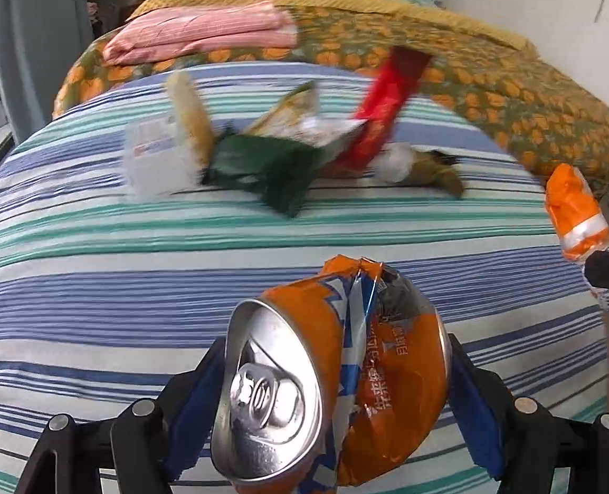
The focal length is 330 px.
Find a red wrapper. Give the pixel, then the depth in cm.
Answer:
(384, 114), 20.6 cm

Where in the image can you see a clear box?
(152, 162)

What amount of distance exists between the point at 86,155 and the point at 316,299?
31.8cm

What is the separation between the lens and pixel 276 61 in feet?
1.557

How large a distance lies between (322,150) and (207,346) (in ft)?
0.488

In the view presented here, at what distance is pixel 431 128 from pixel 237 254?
29.2cm

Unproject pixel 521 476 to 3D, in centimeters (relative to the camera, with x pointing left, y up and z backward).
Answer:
(-4.2, -4.6, -4.1)

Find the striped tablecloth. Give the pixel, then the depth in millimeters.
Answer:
(126, 278), 183 millimeters

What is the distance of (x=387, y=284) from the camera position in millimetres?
101

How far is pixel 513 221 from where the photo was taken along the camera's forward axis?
25.1cm

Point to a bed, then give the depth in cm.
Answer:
(522,93), 57.6 cm

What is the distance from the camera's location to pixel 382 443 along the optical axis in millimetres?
82

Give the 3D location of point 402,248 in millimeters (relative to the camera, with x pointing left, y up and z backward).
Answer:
(-68, 0, -216)

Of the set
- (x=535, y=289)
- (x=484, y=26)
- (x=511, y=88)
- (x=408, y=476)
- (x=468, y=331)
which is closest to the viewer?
(x=408, y=476)

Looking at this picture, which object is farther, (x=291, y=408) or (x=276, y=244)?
(x=276, y=244)

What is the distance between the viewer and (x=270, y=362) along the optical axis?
78 millimetres

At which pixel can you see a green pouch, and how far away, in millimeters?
(274, 162), 217 millimeters

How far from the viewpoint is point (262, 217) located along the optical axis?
22.6cm

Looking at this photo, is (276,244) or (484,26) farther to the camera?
(484,26)

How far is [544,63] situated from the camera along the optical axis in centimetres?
104.1

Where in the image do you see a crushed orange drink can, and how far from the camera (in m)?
(332, 383), 0.073 m

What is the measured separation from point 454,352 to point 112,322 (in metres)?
0.176

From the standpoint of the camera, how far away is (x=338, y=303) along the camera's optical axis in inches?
3.38
